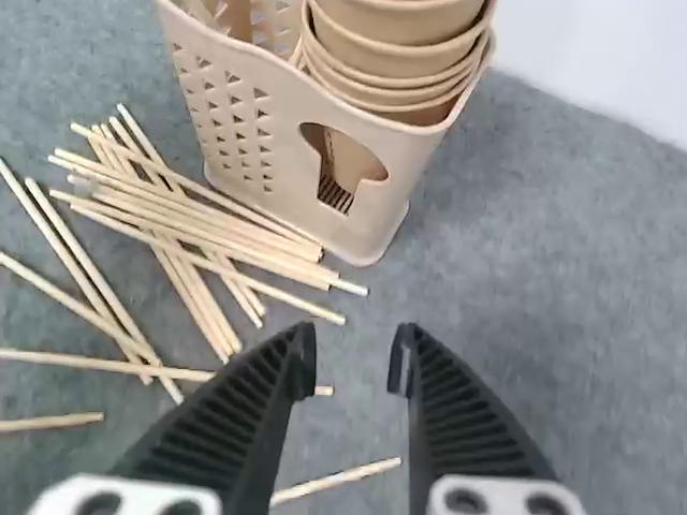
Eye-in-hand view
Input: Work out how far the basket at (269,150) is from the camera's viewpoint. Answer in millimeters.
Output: The camera is 266 mm from the basket at (269,150).
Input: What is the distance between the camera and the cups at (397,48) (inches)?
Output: The depth is 6.7 in.
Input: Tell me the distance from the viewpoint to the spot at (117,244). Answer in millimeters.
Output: Maybe 322 mm.
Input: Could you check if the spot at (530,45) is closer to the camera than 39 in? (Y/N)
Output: Y
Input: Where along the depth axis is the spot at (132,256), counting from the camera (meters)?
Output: Roughly 0.320 m.
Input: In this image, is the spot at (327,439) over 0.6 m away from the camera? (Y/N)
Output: N
